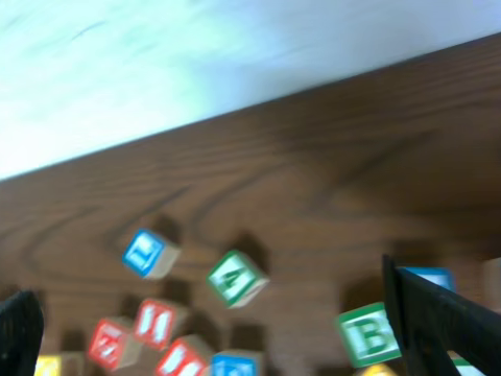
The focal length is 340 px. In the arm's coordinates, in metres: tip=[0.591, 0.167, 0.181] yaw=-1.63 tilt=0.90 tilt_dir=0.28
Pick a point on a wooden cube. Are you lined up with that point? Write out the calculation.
Wooden cube: at (114, 351)
Where the gripper would land, going straight down: (297, 322)
Error right in the image ≈ -0.139 m
Error up in the image ≈ -0.022 m
Image right, in the arm's axes = (cos(yaw), sin(yaw)) = (cos(-1.63), sin(-1.63)) = (-0.059, -0.998)
Image up, in the arm's axes = (-sin(yaw), cos(yaw)) = (0.998, -0.059)
Move = error right × image right + error up × image up = -0.139 × (-0.059, -0.998) + (-0.022) × (0.998, -0.059) = (-0.014, 0.140) m
Target = tip + move = (0.591, 0.167) + (-0.014, 0.140) = (0.577, 0.307) m
Distance to move = √((-0.014)² + 0.140²) = 0.141 m
Lined up (within 0.02 m)? 0.141 ≥ 0.02, so no
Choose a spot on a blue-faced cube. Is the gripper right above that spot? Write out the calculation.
Blue-faced cube: at (150, 255)
Where the gripper would land, going straight down: (297, 322)
Error right in the image ≈ -0.109 m
Error up in the image ≈ 0.052 m
Image right, in the arm's axes = (cos(yaw), sin(yaw)) = (cos(-1.63), sin(-1.63)) = (-0.059, -0.998)
Image up, in the arm's axes = (-sin(yaw), cos(yaw)) = (0.998, -0.059)
Move = error right × image right + error up × image up = -0.109 × (-0.059, -0.998) + 0.052 × (0.998, -0.059) = (0.058, 0.106) m
Target = tip + move = (0.591, 0.167) + (0.058, 0.106) = (0.649, 0.273) m
Distance to move = √(0.058² + 0.106²) = 0.121 m
Lined up (within 0.02 m)? 0.121 ≥ 0.02, so no
